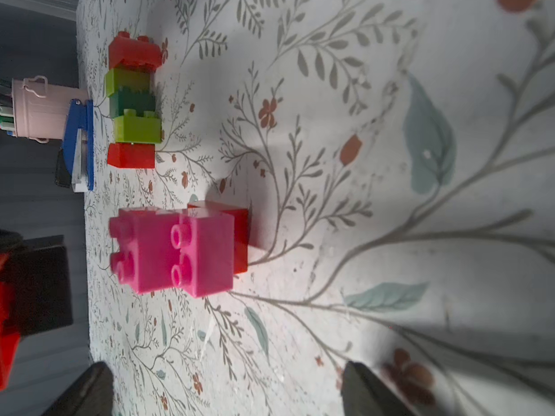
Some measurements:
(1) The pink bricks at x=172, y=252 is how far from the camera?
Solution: Roughly 128 mm from the viewpoint.
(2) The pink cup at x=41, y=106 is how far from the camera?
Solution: Roughly 455 mm from the viewpoint.
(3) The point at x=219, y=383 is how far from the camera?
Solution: Roughly 186 mm from the viewpoint.
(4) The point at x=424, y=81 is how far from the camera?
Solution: Roughly 91 mm from the viewpoint.
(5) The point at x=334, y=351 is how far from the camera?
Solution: Roughly 119 mm from the viewpoint.
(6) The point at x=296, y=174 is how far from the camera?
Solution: Roughly 129 mm from the viewpoint.
